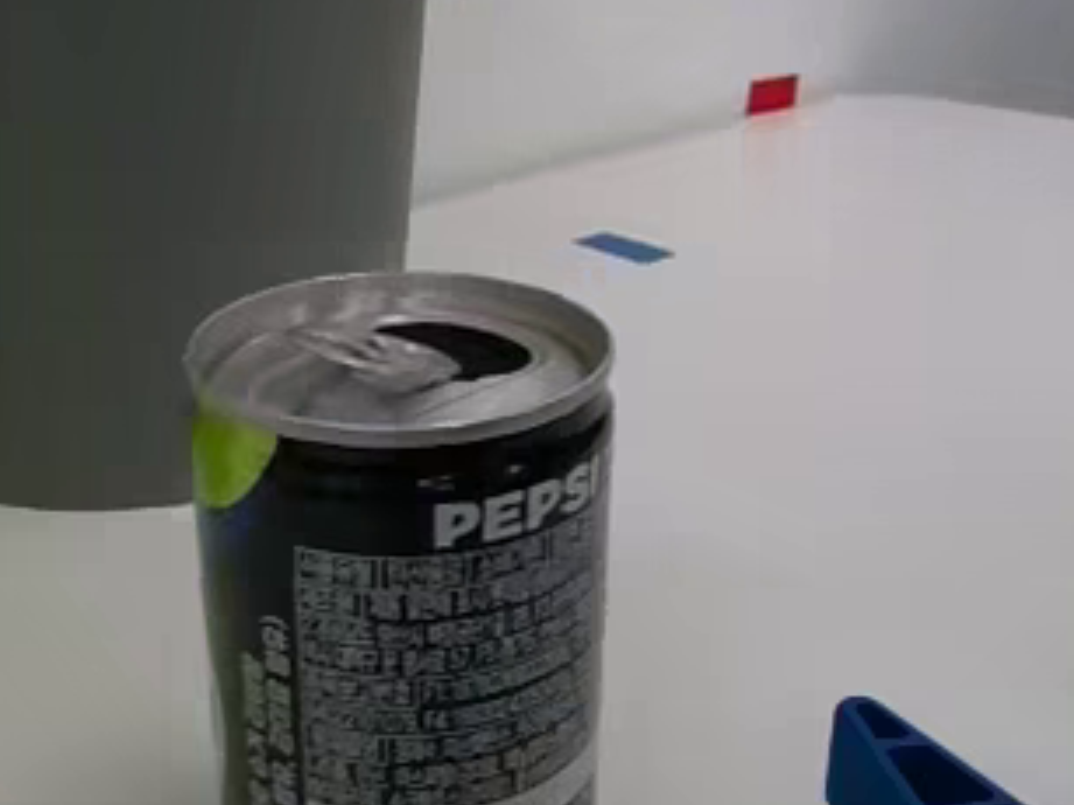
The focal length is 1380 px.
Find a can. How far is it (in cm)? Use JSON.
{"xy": [407, 544], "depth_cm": 14.9}
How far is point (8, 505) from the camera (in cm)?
35.9
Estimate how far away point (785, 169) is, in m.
0.635
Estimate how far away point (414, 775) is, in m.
0.161
